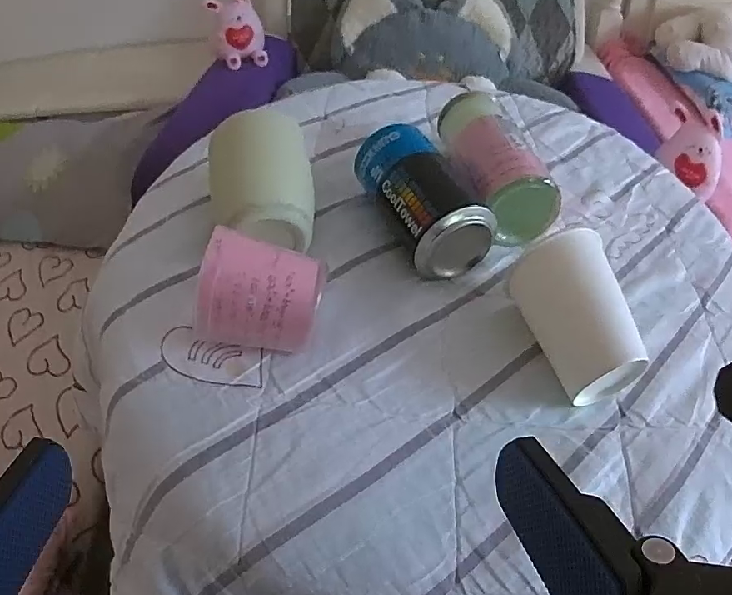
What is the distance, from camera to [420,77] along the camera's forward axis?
3.132ft

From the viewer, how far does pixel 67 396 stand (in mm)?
733

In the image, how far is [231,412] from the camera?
0.902ft

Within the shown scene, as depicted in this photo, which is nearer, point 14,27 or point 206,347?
point 206,347

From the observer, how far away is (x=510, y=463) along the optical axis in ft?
0.358

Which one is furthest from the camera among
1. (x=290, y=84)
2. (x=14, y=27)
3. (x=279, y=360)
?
(x=14, y=27)

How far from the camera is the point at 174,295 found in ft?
1.075

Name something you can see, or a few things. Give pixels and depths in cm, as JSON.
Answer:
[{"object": "pale green cup", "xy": [262, 180], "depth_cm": 32.5}, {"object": "pink cup", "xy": [258, 292], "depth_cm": 27.2}, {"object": "pink-and-green can", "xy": [504, 167], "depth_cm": 35.5}, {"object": "black CoolTowel can", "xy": [429, 205], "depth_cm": 32.5}]

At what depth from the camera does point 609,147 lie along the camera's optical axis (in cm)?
50.0

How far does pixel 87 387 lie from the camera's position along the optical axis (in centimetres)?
41.5

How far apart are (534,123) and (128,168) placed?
779 millimetres

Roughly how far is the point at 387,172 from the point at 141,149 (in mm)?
779

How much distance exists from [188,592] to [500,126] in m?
0.394

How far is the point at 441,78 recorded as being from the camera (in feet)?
3.132

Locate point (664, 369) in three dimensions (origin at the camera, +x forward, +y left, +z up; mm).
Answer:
(307, -207, -48)

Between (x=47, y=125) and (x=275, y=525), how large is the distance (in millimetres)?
1190

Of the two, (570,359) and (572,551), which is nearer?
(572,551)

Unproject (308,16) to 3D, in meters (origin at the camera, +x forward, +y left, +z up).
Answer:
(1.032, 0.109, 0.633)
